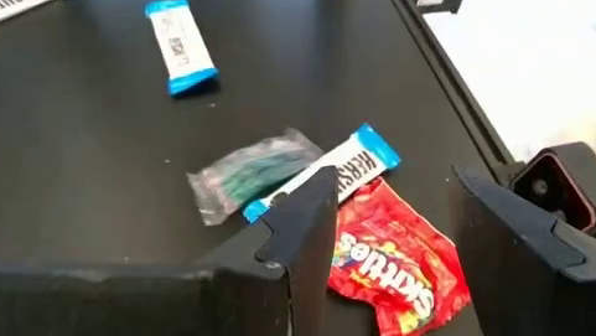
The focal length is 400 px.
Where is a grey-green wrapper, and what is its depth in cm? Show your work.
Pixel: (250, 169)
Edges: (196, 202), (314, 144)
Apparent span = sqrt((314 - 196)**2 + (202 - 144)**2) = 131 px
Actual span ~ 7.5 cm
Depth = focal length * actual span / apparent span = 400 * 7.5 / 131 = 22.9 cm
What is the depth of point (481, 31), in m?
1.61
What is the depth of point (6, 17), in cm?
29.8
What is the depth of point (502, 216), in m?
0.07
